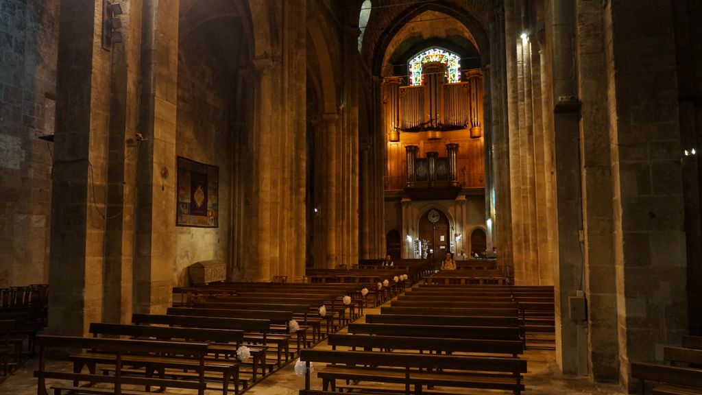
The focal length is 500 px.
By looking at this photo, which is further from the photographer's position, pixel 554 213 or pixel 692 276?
pixel 554 213

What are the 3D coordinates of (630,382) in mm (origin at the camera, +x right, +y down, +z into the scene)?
(2951, 1952, 5309)

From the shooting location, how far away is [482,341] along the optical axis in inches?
196

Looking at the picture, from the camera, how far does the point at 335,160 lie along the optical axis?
24562 mm

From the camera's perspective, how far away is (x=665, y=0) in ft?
18.0

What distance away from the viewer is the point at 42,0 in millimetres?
13039

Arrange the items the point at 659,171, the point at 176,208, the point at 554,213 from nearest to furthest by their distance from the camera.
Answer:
the point at 659,171 < the point at 554,213 < the point at 176,208

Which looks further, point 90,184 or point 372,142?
point 372,142

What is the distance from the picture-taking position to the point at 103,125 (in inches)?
321

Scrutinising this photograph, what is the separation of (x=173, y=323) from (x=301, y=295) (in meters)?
3.35

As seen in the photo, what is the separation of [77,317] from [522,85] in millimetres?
11761

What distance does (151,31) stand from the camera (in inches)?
343

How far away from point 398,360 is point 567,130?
389 centimetres

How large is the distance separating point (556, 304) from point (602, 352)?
98 cm

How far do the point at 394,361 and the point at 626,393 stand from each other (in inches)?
108

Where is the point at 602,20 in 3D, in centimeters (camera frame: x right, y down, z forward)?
(305, -213, 607)

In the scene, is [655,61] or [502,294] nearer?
[655,61]

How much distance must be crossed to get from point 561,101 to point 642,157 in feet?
4.21

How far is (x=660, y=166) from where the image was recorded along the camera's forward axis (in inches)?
212

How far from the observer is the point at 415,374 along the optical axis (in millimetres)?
4652

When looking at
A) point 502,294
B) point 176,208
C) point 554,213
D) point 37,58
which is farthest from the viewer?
point 176,208

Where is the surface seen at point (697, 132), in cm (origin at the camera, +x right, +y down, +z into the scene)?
(403, -76, 584)

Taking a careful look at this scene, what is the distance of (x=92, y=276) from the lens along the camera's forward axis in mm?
7758
